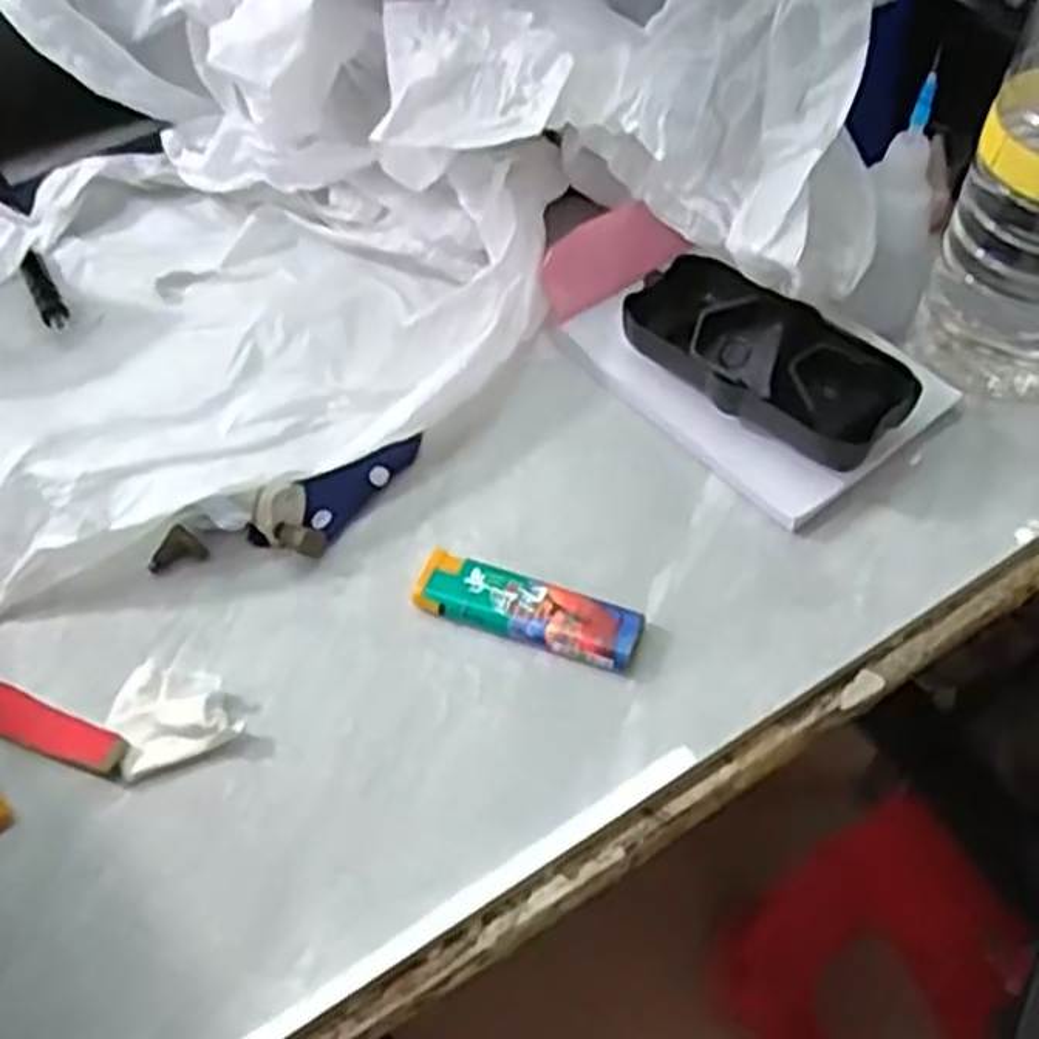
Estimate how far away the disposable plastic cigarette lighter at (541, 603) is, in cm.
37.6
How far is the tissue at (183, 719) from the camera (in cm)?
35.8
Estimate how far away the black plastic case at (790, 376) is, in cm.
42.4
